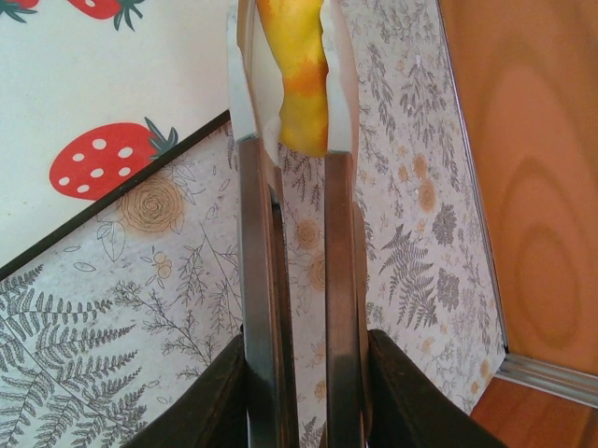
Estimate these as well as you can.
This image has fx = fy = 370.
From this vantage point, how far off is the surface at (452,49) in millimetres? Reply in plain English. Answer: 524 mm.
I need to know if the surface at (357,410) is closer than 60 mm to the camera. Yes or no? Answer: no
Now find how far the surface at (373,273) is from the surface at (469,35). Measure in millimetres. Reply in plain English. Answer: Around 371 mm, point to point.
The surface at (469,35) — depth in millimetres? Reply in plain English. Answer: I'd say 504 mm.
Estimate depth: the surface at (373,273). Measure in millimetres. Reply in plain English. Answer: Estimated at 398 mm.
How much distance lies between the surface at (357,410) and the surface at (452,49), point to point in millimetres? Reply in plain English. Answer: The distance is about 578 mm.
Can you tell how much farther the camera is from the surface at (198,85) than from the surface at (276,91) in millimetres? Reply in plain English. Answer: 142 mm, approximately.
